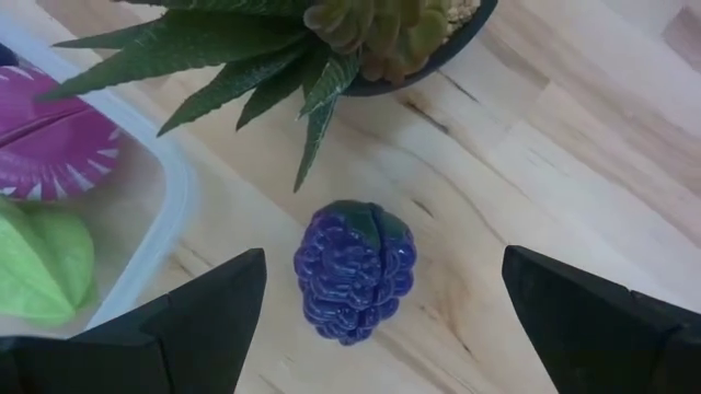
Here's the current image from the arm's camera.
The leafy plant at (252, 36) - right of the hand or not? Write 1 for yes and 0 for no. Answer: 0
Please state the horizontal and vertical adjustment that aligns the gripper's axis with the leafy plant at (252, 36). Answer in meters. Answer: Left 0.038 meters / up 0.063 meters.
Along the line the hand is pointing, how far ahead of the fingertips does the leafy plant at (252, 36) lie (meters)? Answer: 0.010 meters.
